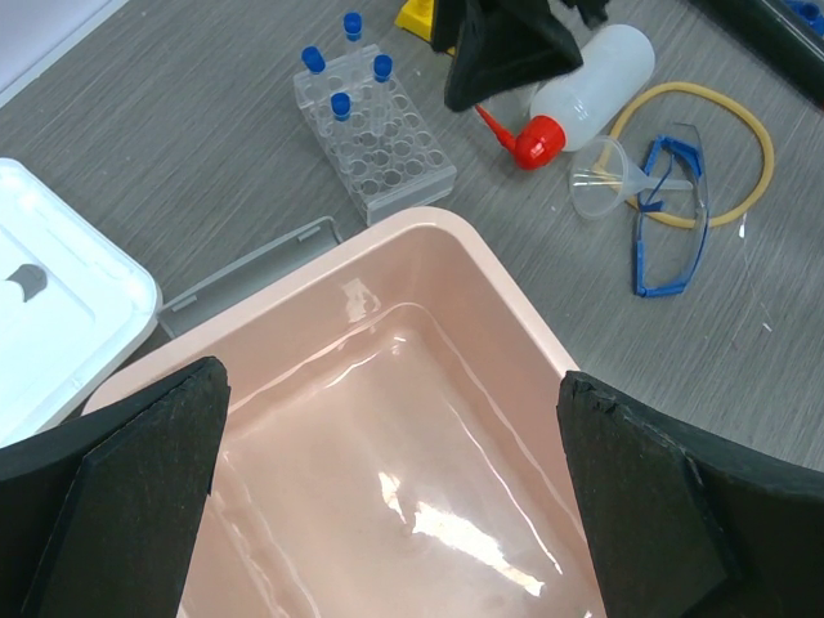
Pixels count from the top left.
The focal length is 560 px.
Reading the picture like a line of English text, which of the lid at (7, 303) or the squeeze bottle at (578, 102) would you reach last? the squeeze bottle
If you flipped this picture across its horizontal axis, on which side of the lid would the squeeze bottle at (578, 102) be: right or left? right
